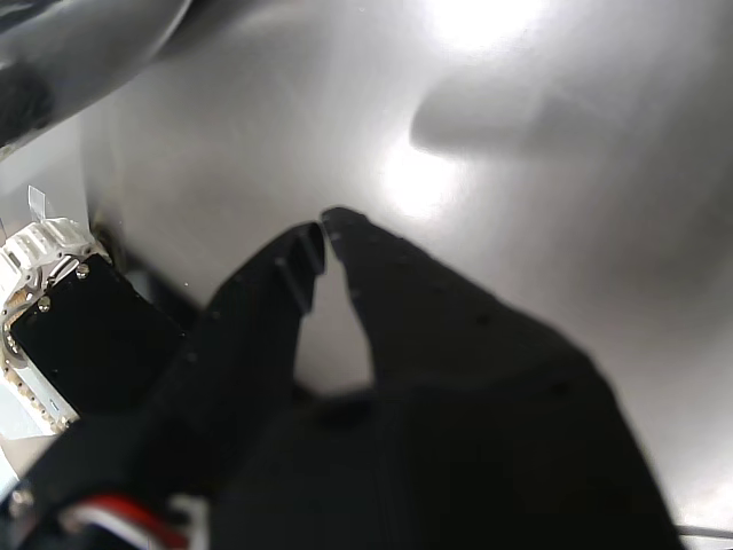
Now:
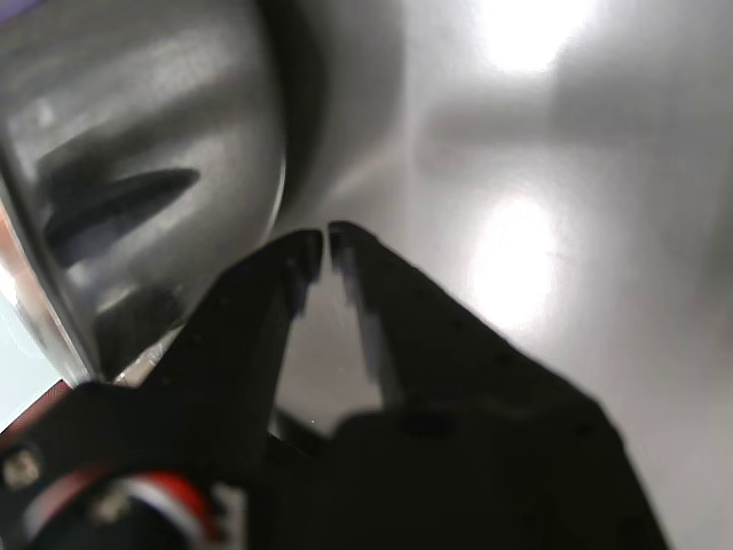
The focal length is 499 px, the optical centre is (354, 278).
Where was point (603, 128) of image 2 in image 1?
out of view
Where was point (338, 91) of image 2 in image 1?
out of view
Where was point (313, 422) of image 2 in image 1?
[186, 285]
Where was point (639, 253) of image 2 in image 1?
[614, 87]
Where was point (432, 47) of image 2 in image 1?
out of view
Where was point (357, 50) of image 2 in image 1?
out of view
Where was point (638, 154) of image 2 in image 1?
out of view
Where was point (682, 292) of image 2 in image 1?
[659, 145]
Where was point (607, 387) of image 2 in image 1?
[550, 255]
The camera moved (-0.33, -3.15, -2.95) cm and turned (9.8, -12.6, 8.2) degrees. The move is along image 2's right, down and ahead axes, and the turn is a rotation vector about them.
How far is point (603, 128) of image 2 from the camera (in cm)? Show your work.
Match in image 1: out of view, so can't triangulate
Estimated depth ≈ 10.5 cm
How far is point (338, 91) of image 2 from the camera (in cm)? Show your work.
Match in image 1: out of view, so can't triangulate
Estimated depth ≈ 14.7 cm
